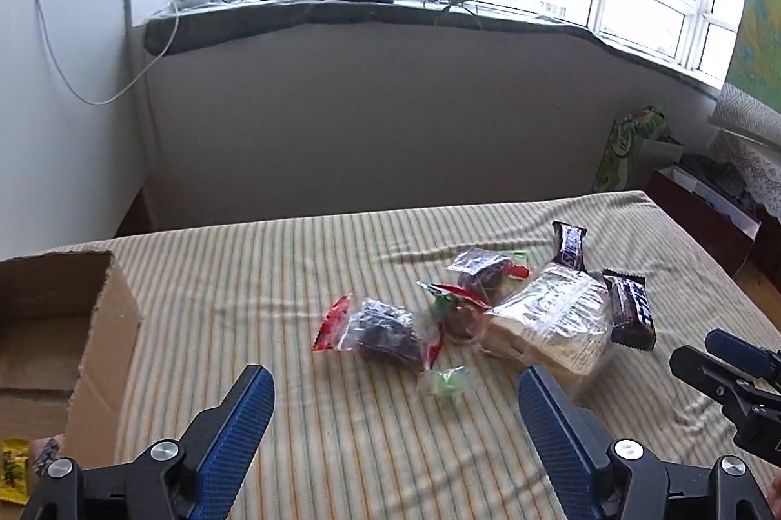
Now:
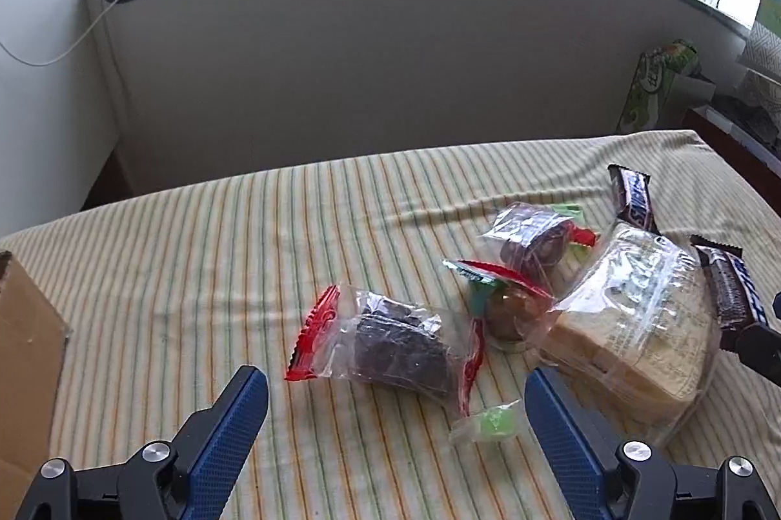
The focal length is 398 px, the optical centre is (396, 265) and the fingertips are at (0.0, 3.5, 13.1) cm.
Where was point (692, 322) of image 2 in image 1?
[591, 325]
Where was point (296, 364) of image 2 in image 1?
[320, 341]
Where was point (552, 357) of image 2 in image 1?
[489, 346]
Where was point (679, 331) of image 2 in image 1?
[580, 330]
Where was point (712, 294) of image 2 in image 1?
[612, 307]
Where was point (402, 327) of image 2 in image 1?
[389, 318]
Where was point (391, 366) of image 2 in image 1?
[381, 340]
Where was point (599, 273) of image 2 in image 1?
[523, 293]
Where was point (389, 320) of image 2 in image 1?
[381, 314]
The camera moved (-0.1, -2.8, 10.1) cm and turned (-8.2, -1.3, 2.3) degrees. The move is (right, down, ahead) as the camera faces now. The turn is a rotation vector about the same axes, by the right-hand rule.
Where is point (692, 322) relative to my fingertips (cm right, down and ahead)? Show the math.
Match in image 1: (591, 325)
Lens distortion: too large to triangulate
Estimated depth ~ 15.4 cm
Right of the camera ~ 14.5 cm
Down from the camera ~ 2.8 cm
Offset = (right, down, depth) - fingertips = (14.5, 2.8, 15.4) - (0.0, 3.5, 13.1) = (14.5, -0.7, 2.3) cm
Between the fingers? no
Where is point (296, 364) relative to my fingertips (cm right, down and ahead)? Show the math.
Match in image 1: (320, 341)
Lens distortion: small
With the camera's turn undone = (320, 341) rotated by (8.2, 1.3, -2.3) degrees = (332, 286)
Parallax in y = 286 - 364 = -78 px
Pixels from centre = 286 - 265 = 21 px
Depth = (focal length * move down - pixels from centre * move ahead) / parallax = (398 * (-2.8) - 21 * 10.1) / (-78) = (-1114.4 - 212.1) / (-78) = -1326.5 / (-78) = 17.0 cm
Right of the camera ~ -4.5 cm
Down from the camera ~ 4.4 cm
Offset = (right, down, depth) - fingertips = (-4.5, 4.4, 17.0) - (0.0, 3.5, 13.1) = (-4.5, 0.9, 3.9) cm
Between the fingers? no
